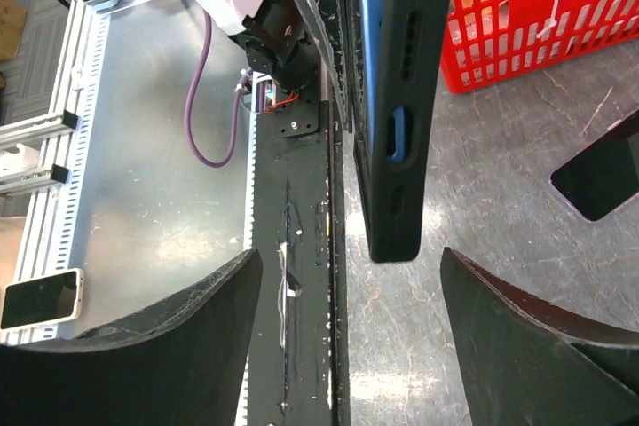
Input: Determine how far the end effector tips are from the black phone case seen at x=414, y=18. In cm, please. Round it. Just the number.
Output: 10
